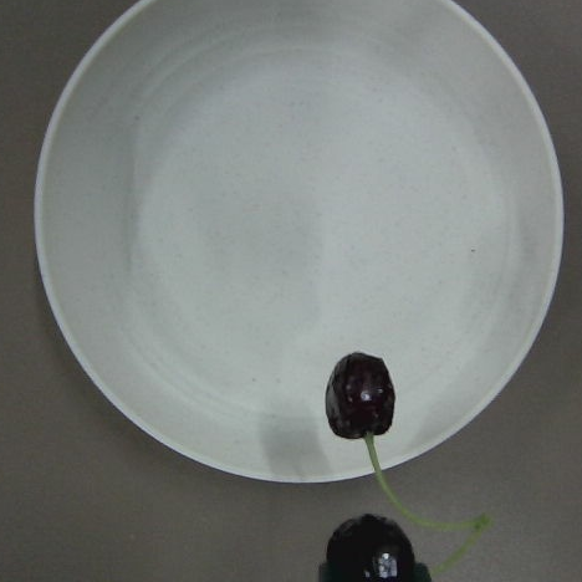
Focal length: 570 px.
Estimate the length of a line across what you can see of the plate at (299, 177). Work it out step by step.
True size ≈ 19.7 cm
Edge pixels: (36, 233), (561, 233)
Size in pixels = 561 − 36 = 525 px
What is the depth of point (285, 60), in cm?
23.1
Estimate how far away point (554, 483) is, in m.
0.26
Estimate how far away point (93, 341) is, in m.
0.22
